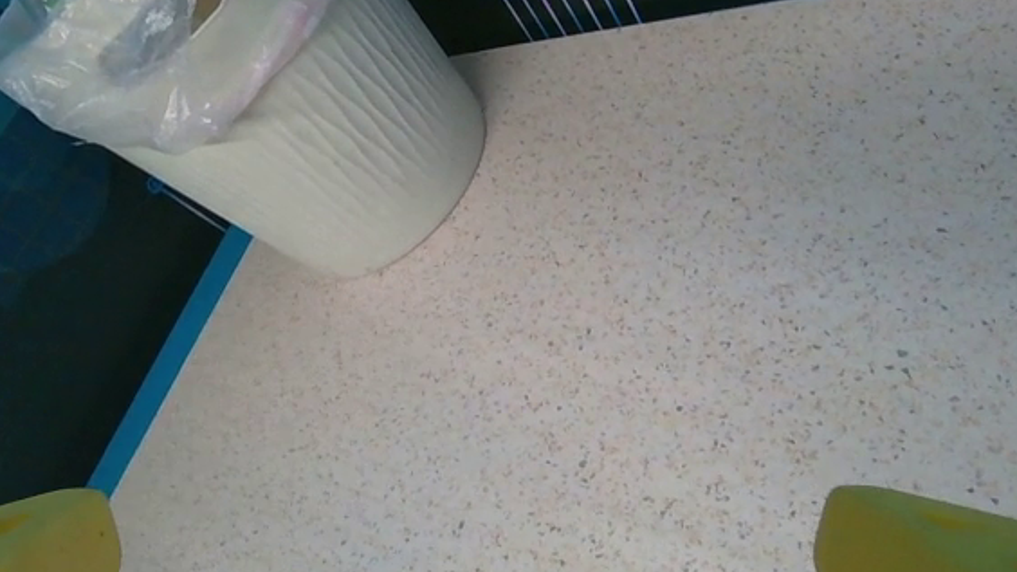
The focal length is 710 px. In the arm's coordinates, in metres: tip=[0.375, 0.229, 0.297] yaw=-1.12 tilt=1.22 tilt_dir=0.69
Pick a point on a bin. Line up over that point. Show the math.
Bin: at (325, 147)
Spot straight below the gripper: below the image
Error right in the image: about -0.205 m
Error up in the image: about 0.338 m
Image right, in the arm's axes = (cos(yaw), sin(yaw)) = (cos(-1.12), sin(-1.12)) = (0.436, -0.900)
Image up, in the arm's axes = (-sin(yaw), cos(yaw)) = (0.900, 0.436)
Move = error right * image right + error up * image up = -0.205 * (0.436, -0.900) + 0.338 * (0.900, 0.436) = (0.215, 0.332) m
Target = tip + move = (0.375, 0.229) + (0.215, 0.332) = (0.590, 0.561) m
Distance to move = sqrt(0.215^2 + 0.332^2) = 0.396 m
Lined up before moving (within 0.02 m)? 0.396 >= 0.02, so no
